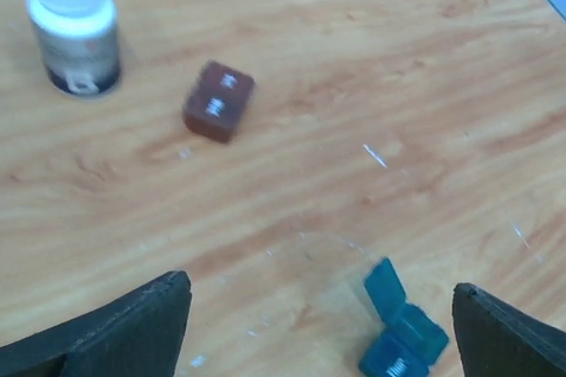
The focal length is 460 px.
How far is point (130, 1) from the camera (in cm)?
38.9
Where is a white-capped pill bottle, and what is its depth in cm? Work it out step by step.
Location: (69, 2)
Edges: (35, 32), (114, 8)
Apparent size = √((114 − 35)² + (32 − 8)²) = 83 px
Physical size ≈ 5.0 cm
Depth = focal length × physical size / apparent size = 460 × 5.0 / 83 = 27.7 cm
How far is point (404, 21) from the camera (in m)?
0.489
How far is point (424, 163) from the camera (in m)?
0.411
